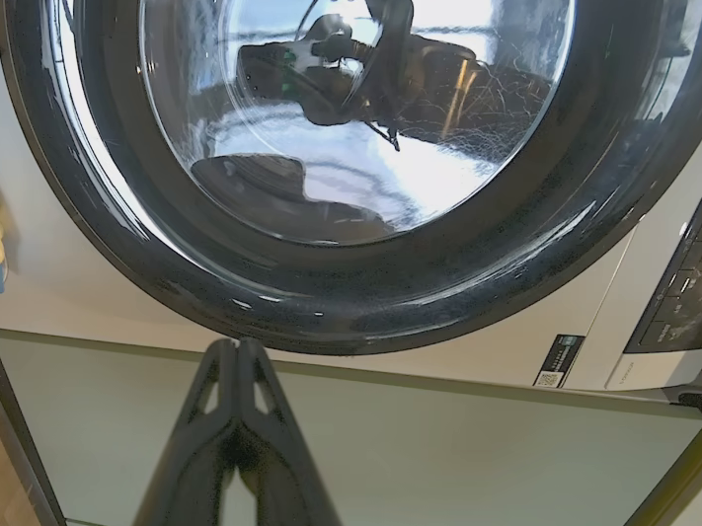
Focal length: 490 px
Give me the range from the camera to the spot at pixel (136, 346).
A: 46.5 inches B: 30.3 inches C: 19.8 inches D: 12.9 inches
C: 19.8 inches
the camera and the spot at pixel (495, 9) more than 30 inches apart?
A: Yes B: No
B: No
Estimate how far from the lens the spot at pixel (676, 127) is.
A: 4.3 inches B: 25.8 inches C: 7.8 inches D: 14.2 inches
D: 14.2 inches
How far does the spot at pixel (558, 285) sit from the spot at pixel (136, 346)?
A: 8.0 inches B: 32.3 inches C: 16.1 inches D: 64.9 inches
C: 16.1 inches
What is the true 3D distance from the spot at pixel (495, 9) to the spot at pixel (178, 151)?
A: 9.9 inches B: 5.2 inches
A: 9.9 inches
